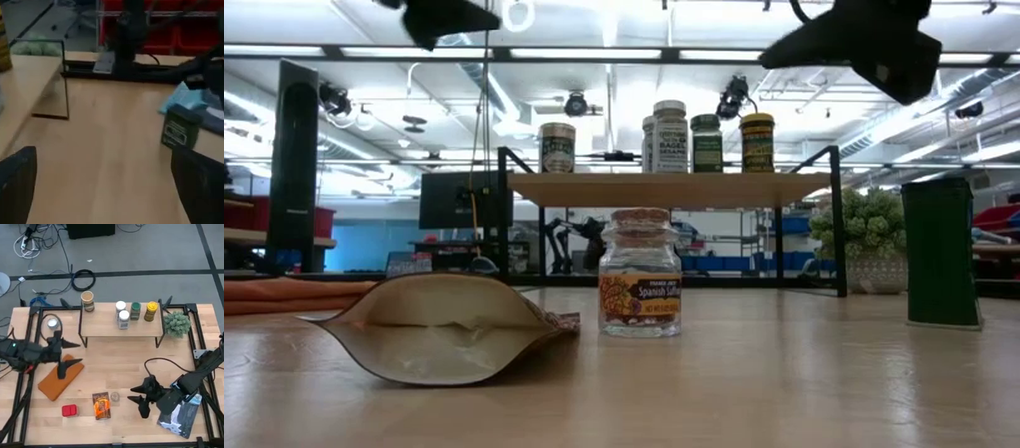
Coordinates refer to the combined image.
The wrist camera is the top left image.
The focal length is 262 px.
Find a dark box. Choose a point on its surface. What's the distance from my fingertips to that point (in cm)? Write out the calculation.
Where the fingertips would meet: at (105, 160), depth ≈ 11.0 cm
Dark box: at (181, 125), depth ≈ 44.8 cm
Ahead = object depth - fingertip depth = 44.8 - 11.0 = 33.8 cm
Right of the fingertips ≈ 16.2 cm
Down from the fingertips ≈ -0.1 cm
Distance = sqrt(ahead^2 + right^2 + down^2) = sqrt(33.8^2 + 16.2^2 + (-0.1)^2) = 37.5 cm
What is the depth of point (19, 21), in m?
3.57
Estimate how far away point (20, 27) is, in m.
3.37
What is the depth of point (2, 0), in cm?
437.5
